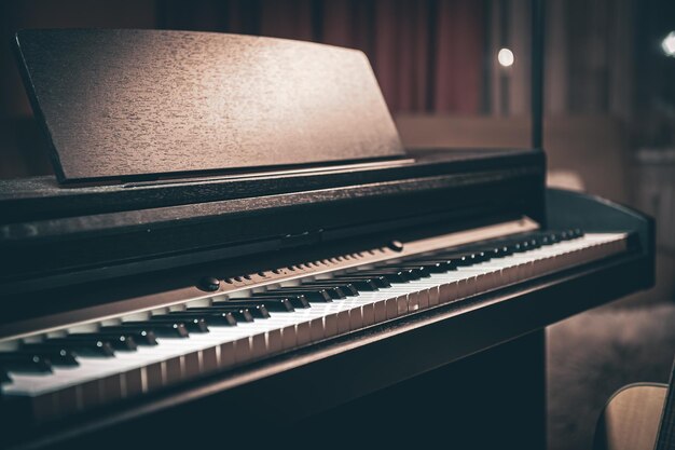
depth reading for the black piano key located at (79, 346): 1.046 m
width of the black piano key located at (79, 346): 0.013 m
